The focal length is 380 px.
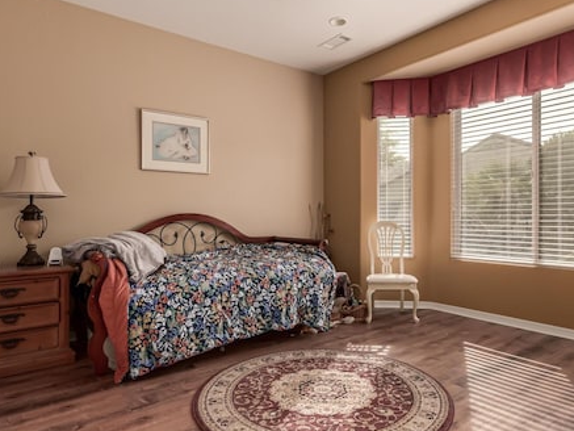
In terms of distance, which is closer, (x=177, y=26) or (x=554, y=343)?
(x=554, y=343)

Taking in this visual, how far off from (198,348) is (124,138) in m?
1.88

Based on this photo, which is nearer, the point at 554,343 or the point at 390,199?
the point at 554,343

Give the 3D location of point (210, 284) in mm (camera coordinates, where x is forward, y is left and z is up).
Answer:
(2592, 502, -465)

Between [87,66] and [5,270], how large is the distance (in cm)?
167

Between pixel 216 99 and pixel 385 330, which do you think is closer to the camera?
pixel 385 330

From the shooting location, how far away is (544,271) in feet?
10.2

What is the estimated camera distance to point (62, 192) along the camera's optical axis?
2.84m

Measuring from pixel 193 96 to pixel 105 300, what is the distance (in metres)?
2.13

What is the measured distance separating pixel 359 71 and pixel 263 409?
3426 millimetres

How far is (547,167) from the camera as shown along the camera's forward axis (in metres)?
3.18

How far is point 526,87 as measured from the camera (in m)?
3.19

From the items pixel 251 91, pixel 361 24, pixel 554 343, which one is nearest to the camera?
pixel 554 343

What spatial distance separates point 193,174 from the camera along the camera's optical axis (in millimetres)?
3677

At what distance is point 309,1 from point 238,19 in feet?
2.14

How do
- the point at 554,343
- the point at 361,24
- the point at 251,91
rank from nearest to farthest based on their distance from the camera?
the point at 554,343, the point at 361,24, the point at 251,91

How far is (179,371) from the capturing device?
2460mm

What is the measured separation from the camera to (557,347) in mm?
2691

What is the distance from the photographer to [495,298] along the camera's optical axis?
3.42 m

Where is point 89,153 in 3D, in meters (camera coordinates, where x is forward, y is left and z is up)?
(3.17, 1.55, 0.49)

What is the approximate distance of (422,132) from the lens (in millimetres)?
4031

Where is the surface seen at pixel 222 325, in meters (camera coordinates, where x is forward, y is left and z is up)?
(2.64, 0.43, -0.75)

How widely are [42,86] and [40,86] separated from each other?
0.7 inches
